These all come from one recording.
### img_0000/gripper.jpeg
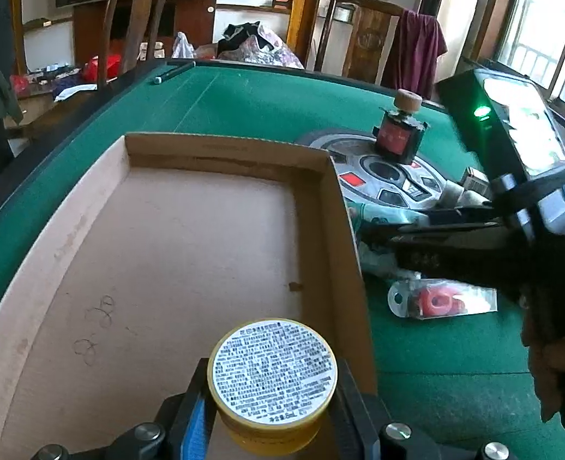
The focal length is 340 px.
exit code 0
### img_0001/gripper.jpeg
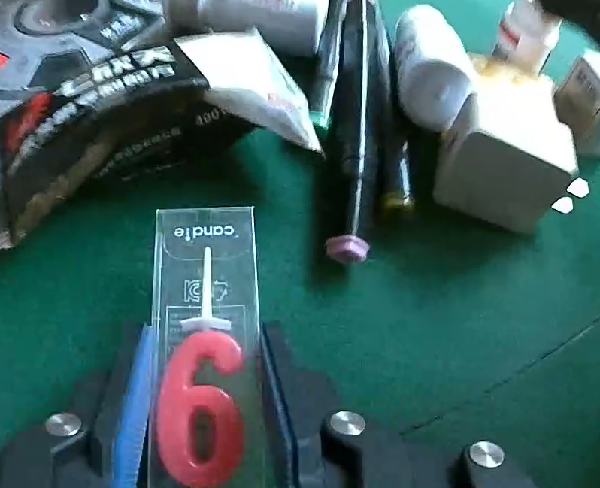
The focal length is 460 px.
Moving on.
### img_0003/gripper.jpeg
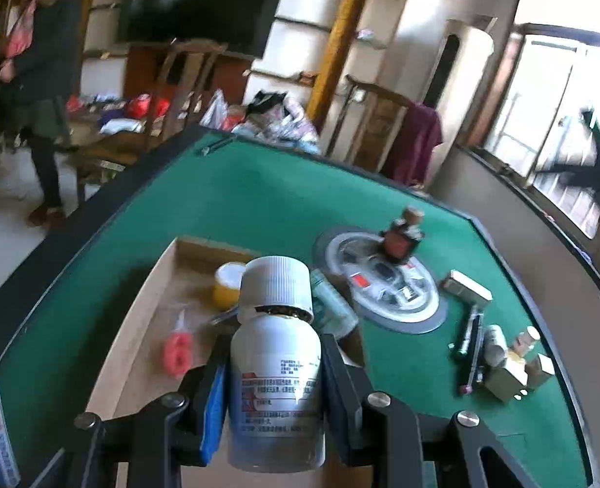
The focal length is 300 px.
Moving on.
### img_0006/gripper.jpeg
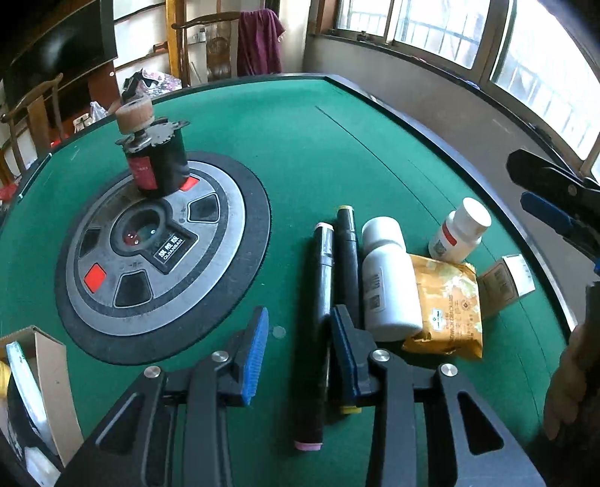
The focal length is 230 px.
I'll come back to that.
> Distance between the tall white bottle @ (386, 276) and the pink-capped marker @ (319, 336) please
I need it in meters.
0.050 meters
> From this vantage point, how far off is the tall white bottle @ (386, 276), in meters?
0.124 meters
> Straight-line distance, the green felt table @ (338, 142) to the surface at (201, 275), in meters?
0.227 meters
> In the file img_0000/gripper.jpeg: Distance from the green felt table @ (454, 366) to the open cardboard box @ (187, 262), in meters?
0.204 meters
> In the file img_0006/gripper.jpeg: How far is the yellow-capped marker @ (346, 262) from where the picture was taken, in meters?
0.146 meters
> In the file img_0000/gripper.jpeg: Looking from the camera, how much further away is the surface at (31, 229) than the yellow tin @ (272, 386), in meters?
0.147 meters
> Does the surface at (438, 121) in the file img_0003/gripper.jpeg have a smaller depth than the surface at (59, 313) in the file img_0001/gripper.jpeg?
no
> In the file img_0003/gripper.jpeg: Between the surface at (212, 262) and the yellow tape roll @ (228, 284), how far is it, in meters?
0.052 meters
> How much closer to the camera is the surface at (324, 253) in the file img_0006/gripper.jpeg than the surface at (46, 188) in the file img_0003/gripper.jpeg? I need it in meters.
0.946 meters
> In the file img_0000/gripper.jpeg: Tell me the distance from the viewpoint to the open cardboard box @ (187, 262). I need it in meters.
0.229 meters
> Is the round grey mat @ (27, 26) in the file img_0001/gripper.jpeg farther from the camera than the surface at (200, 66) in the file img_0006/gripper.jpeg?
no
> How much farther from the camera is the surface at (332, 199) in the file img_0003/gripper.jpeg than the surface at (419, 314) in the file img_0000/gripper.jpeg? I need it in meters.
0.373 meters
